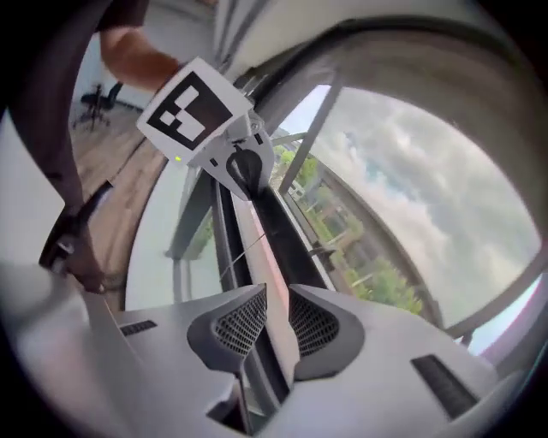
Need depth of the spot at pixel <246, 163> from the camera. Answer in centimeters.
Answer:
About 19.8 centimeters from the camera.
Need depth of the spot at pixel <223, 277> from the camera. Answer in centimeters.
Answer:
About 22.2 centimeters from the camera.
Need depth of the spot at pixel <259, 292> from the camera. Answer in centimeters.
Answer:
About 9.5 centimeters from the camera.
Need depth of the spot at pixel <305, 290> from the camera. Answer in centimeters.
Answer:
About 8.3 centimeters from the camera.
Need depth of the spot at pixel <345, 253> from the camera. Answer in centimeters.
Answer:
About 40.1 centimeters from the camera.
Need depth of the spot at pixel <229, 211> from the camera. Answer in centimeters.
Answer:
About 30.0 centimeters from the camera.
